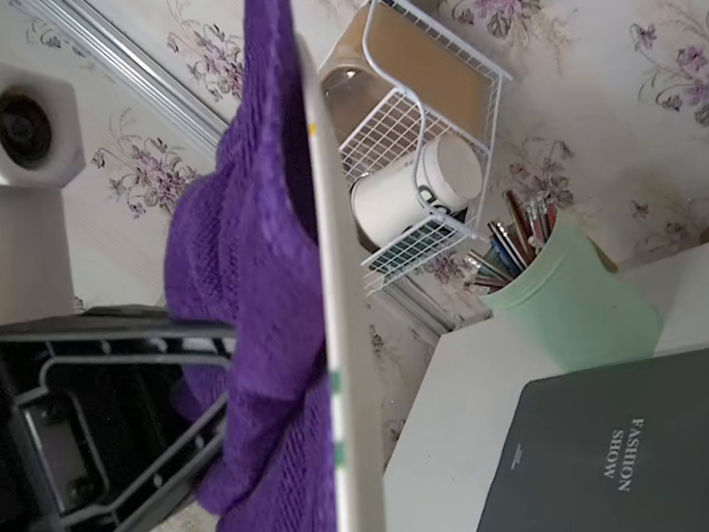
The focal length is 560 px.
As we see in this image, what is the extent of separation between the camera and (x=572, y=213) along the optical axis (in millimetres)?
695

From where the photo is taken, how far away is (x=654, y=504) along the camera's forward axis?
38.2 cm

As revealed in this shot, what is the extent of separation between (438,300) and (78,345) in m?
0.83

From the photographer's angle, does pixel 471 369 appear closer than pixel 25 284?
No

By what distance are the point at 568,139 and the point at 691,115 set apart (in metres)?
0.12

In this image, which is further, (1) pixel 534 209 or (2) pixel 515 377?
(2) pixel 515 377

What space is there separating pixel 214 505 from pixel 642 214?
2.071ft

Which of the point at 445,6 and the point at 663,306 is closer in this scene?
the point at 663,306

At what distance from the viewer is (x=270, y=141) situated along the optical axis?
9.9 centimetres

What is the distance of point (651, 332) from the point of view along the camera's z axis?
538mm

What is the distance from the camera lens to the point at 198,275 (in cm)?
14.5

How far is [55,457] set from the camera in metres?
0.15

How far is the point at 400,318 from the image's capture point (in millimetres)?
963

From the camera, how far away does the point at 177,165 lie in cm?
84.8

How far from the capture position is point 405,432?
834 millimetres

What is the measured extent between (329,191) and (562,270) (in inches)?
17.90

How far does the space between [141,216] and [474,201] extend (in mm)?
487

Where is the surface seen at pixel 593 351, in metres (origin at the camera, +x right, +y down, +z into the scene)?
(0.236, 0.080, 0.538)

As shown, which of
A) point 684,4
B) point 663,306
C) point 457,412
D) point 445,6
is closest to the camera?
point 684,4

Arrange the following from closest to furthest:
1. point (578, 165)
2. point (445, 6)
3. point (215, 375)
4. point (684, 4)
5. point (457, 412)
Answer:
point (215, 375) → point (684, 4) → point (445, 6) → point (578, 165) → point (457, 412)

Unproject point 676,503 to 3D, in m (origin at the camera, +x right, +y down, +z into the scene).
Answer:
(0.228, 0.157, 0.370)

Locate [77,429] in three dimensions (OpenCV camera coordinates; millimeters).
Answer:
(-78, 43, 153)

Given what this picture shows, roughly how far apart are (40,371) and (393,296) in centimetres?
81.6
